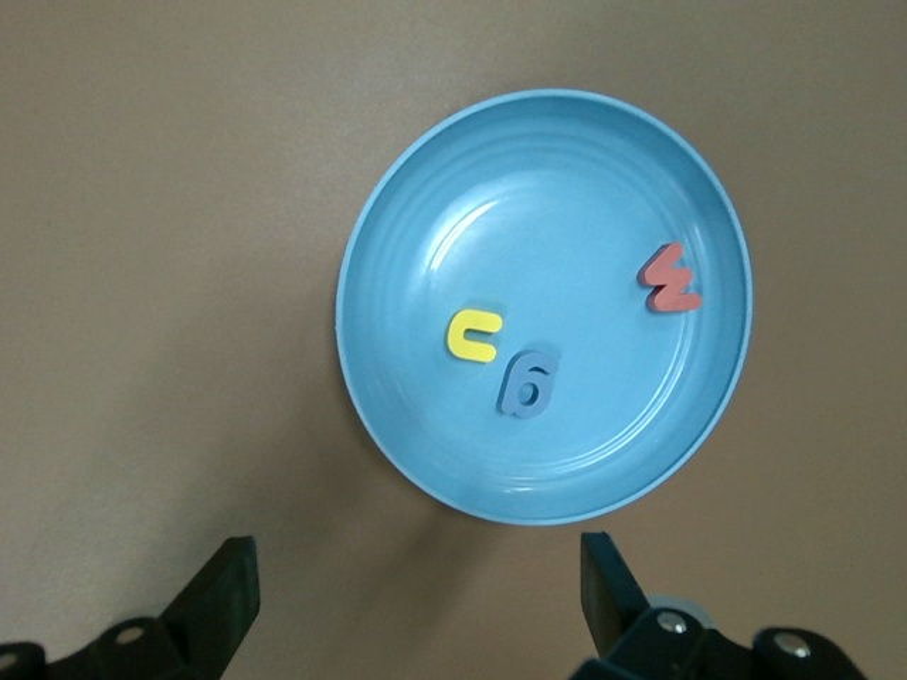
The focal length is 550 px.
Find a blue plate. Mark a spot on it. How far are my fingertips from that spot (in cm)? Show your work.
Where the fingertips would meet: at (420, 542), depth: about 16.4 cm
Blue plate: at (527, 213), depth: about 26.0 cm
Ahead = object depth - fingertip depth = 26.0 - 16.4 = 9.6 cm
Right of the fingertips: about 4.5 cm
Down from the fingertips: about -12.1 cm
Straight-line distance = sqrt(ahead^2 + right^2 + down^2) = sqrt(9.6^2 + 4.5^2 + (-12.1)^2) = 16.1 cm
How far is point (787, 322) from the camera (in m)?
0.299
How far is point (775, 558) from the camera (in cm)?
32.0
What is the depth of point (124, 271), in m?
0.235
